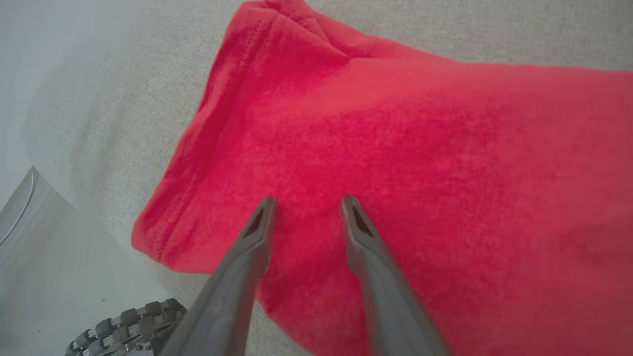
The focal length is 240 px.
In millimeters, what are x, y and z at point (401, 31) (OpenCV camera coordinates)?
(53, -102, 146)

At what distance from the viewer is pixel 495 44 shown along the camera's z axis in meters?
0.125

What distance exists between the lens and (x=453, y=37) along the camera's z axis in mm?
134

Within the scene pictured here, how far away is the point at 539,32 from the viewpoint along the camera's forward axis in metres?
0.119

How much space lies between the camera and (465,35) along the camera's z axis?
0.433 feet

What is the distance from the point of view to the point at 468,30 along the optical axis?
13.2cm

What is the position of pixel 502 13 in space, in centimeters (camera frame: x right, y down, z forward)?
(10.6, -10.5, 13.0)

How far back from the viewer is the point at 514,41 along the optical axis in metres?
0.122

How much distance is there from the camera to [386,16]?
0.154m

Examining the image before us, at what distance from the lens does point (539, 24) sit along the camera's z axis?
12.1 centimetres

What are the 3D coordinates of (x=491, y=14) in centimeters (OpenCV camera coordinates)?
(10.1, -10.5, 13.1)

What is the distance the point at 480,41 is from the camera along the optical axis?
0.128 meters
